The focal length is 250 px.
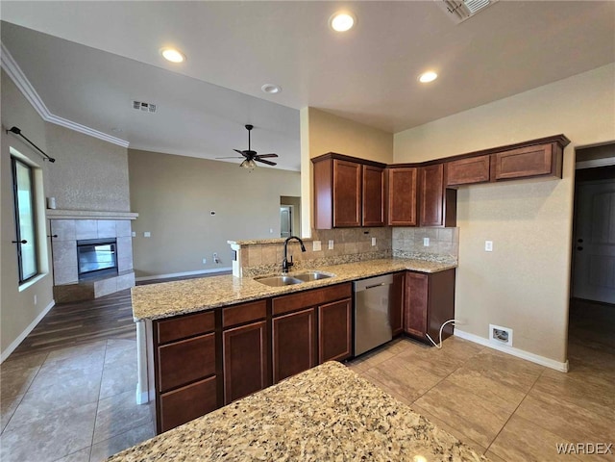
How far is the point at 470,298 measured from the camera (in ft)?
10.1

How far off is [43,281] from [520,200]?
644 centimetres

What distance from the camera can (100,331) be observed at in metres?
3.30

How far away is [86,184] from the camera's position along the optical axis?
473 cm

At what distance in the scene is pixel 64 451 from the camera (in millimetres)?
1607

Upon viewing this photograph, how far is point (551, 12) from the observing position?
1.62 meters

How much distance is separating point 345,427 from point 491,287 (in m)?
3.00

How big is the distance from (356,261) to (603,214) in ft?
14.1

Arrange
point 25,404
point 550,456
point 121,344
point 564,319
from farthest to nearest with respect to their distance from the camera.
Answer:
point 121,344 > point 564,319 > point 25,404 > point 550,456

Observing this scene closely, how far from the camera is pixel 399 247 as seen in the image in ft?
12.4

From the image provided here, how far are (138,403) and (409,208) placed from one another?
3.32 m

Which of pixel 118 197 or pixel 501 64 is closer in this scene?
pixel 501 64

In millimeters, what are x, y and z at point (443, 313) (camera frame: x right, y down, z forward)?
(1622, 980, 3037)

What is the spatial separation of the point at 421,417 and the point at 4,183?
4323mm

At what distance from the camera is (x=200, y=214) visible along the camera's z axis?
6633mm

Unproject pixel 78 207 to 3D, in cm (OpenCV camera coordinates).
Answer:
(-414, -43, 460)

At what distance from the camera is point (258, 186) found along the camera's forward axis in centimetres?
761

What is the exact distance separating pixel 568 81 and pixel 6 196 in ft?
19.2

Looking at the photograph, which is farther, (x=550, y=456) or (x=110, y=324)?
(x=110, y=324)

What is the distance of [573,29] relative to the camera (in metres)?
1.77

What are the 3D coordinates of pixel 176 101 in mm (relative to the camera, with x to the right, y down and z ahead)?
(-1796, -1770, 3486)

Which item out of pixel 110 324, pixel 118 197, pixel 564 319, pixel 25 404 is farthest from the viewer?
pixel 118 197
